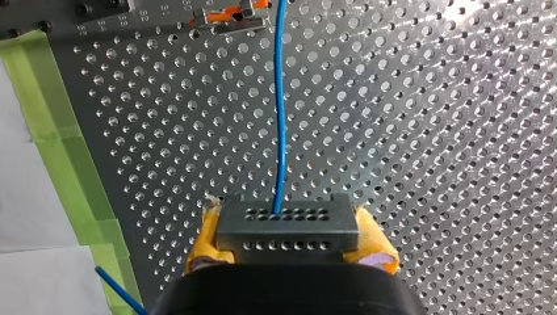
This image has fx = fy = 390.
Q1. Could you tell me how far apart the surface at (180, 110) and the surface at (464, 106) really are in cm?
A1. 26.4 centimetres.

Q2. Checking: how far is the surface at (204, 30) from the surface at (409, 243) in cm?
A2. 29.0 centimetres.

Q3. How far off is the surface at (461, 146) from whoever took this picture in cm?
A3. 37.6 centimetres.

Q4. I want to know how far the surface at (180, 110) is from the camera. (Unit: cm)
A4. 37.7 centimetres.

